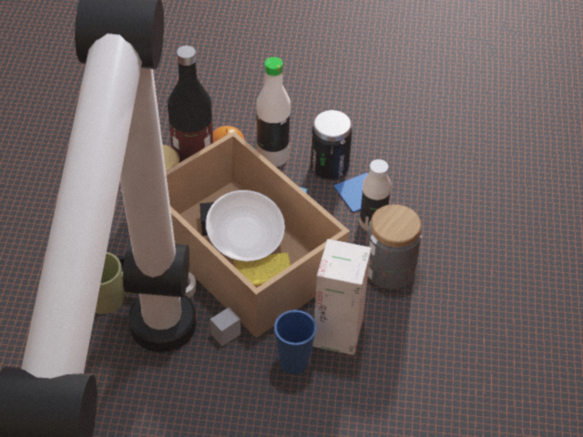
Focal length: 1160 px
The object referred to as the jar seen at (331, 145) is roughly 0.12 metres long.
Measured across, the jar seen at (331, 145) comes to 0.07 metres.
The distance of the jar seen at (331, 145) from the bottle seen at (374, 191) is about 0.14 metres.
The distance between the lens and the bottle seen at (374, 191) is 1.98 metres.
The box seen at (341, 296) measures 0.08 metres across.
